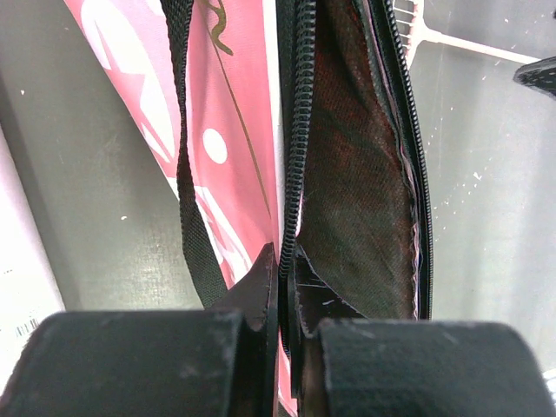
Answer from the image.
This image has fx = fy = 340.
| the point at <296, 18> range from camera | 9.0 centimetres |
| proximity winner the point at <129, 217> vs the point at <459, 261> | The point at <129, 217> |
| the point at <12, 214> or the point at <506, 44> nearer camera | The point at <12, 214> |
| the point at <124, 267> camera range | 27.3 centimetres |
